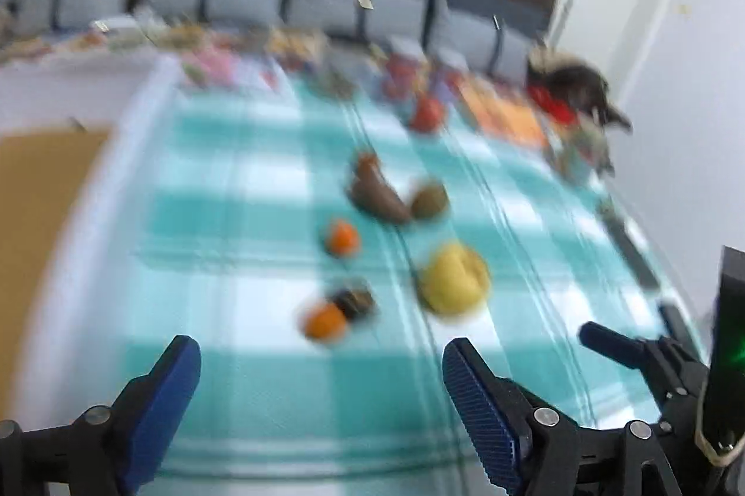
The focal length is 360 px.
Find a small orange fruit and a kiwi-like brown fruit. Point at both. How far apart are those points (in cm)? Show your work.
Small orange fruit: at (343, 238), depth ≈ 32.6 cm
Kiwi-like brown fruit: at (430, 202), depth ≈ 38.2 cm
Offset across the image ≈ 10.8 cm
Depth offset = 38.2 − 32.6 = 5.6 cm
Straight-line distance = √(offset across the image² + depth offset²) = √(10.8² + 5.6²) = 12.2 cm
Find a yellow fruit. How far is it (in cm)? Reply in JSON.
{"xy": [454, 281], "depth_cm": 29.1}
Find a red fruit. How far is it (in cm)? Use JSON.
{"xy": [427, 113], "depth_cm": 53.1}
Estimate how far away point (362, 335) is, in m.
0.288
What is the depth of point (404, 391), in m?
0.258
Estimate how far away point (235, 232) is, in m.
0.340
